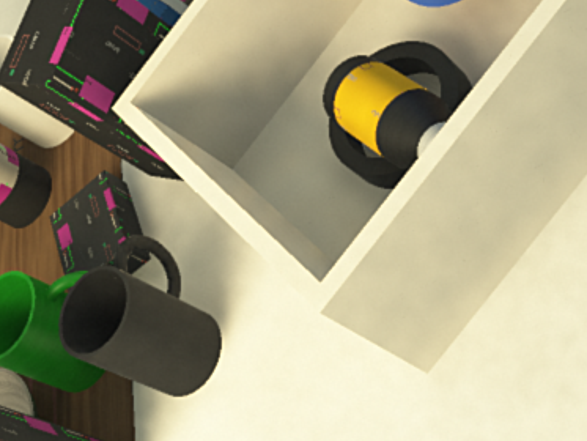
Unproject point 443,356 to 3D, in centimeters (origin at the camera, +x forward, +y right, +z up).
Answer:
(69.6, 9.2, -8.3)

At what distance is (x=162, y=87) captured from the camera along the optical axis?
785 mm

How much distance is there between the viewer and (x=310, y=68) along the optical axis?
0.854 meters

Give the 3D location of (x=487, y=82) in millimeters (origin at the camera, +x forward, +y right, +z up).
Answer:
(602, 104, 74)

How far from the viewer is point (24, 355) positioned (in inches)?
31.83

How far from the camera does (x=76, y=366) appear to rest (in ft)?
2.760

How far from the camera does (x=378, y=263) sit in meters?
0.617

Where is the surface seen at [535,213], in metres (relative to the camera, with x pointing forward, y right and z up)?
(0.676, 0.145, 0.004)

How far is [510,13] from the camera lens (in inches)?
29.98

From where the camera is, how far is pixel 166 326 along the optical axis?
758 mm

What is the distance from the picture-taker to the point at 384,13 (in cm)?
83.0

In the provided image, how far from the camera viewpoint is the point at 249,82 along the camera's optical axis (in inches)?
32.57
